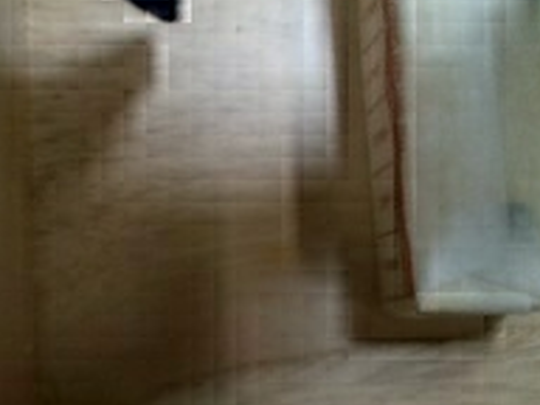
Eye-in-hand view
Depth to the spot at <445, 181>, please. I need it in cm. Roughly 17.4 centimeters from the viewpoint.
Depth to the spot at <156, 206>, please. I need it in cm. Roughly 19.8 centimeters from the viewpoint.
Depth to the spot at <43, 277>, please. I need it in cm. Roughly 19.3 centimeters from the viewpoint.
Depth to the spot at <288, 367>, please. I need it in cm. Roughly 19.7 centimeters from the viewpoint.
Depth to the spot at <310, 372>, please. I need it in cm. Roughly 19.7 centimeters from the viewpoint.
